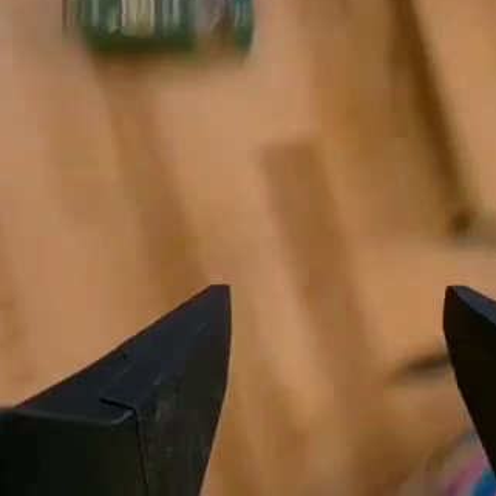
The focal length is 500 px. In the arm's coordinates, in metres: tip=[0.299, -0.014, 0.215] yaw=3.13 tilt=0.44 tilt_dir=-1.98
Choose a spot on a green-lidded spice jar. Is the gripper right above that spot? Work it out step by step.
Green-lidded spice jar: at (149, 6)
Going straight down, the gripper lands at: (248, 264)
Offset right in the picture ≈ -0.061 m
Offset up in the picture ≈ 0.147 m
Picture right, in the arm's axes = (cos(yaw), sin(yaw)) = (cos(3.13), sin(3.13)) = (-1.000, 0.012)
Picture up, in the arm's axes = (-sin(yaw), cos(yaw)) = (-0.012, -1.000)
Move = offset right * picture right + offset up * picture up = -0.061 * (-1.000, 0.012) + 0.147 * (-0.012, -1.000) = (0.059, -0.148) m
Goal = tip + move = (0.299, -0.014) + (0.059, -0.148) = (0.358, -0.162) m
Distance to move = sqrt(0.059^2 + (-0.148)^2) = 0.159 m
Lined up (within 0.02 m)? 0.159 >= 0.02, so no
